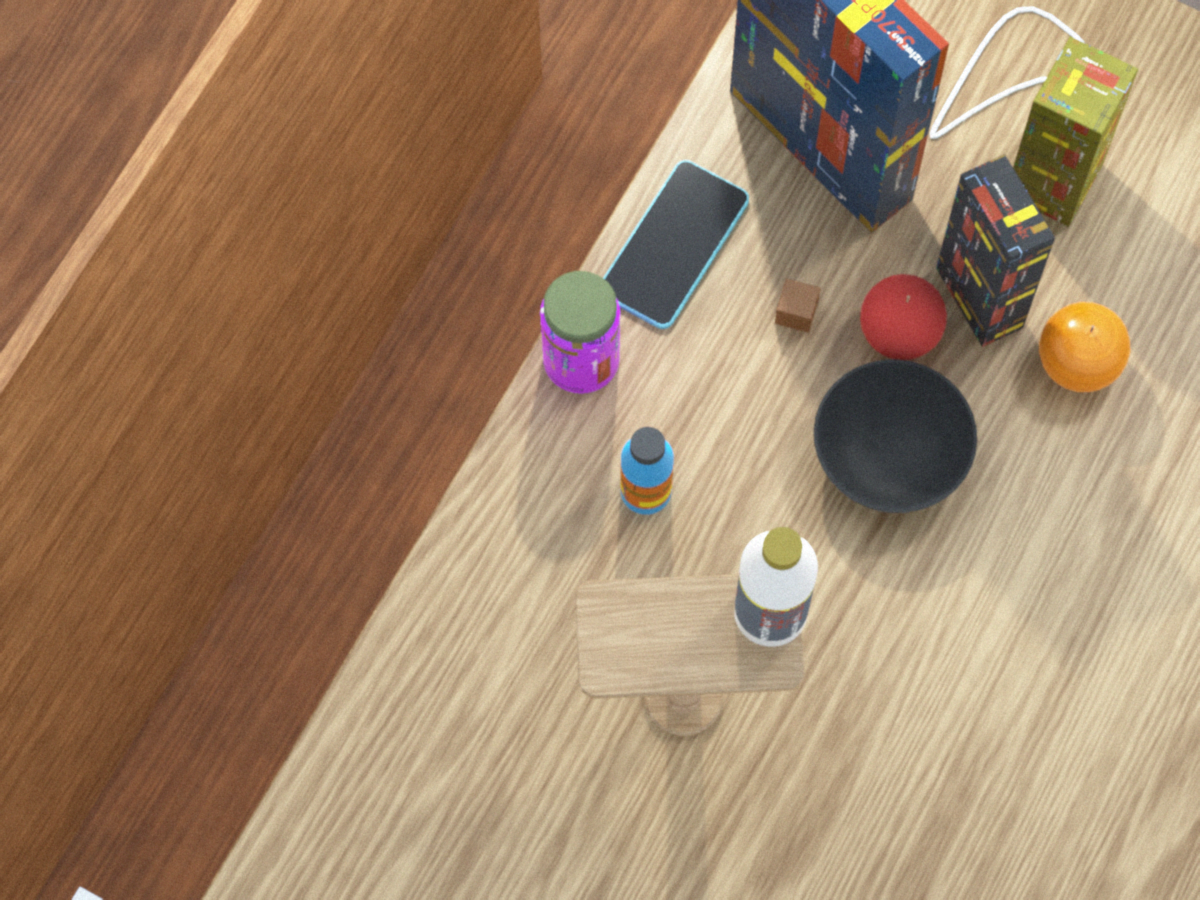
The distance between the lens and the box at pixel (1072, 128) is 2.41 meters.
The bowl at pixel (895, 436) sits 2.50 meters from the camera.
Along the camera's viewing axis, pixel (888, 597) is 2.45 meters out.
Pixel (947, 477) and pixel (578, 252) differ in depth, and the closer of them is pixel (947, 477).
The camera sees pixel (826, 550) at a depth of 2.46 meters.
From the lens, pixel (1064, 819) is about 2.38 meters away.
